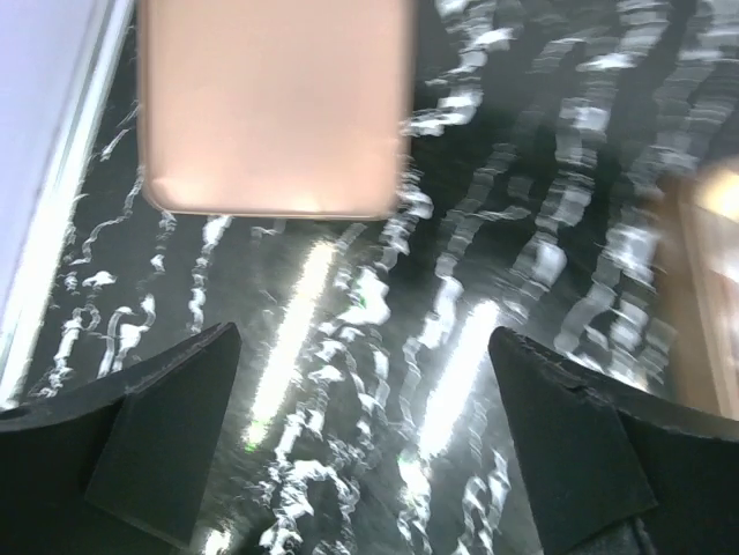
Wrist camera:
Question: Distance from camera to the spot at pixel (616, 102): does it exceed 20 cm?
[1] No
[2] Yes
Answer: 2

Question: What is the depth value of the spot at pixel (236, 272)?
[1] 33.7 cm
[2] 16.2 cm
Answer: 1

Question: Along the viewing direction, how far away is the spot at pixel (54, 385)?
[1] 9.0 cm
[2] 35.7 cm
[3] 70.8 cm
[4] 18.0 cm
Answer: 2

